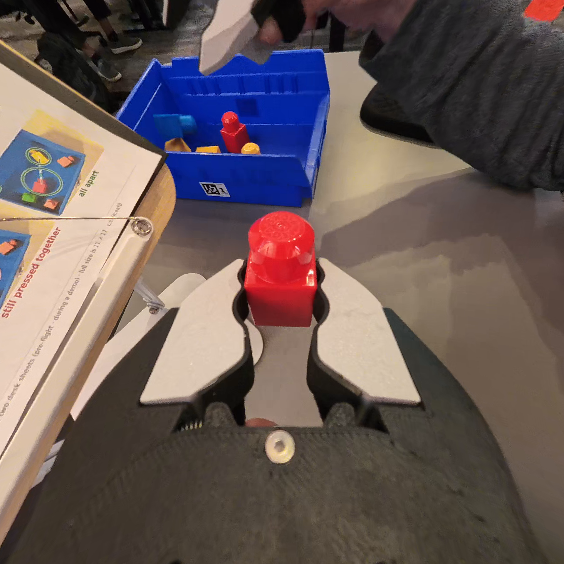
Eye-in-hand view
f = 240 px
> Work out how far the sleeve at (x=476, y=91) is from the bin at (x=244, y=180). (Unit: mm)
~268 mm
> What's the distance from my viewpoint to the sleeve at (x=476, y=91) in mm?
~240 mm
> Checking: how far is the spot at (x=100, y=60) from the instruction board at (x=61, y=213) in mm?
~2910 mm
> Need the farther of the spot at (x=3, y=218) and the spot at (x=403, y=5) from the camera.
the spot at (x=403, y=5)
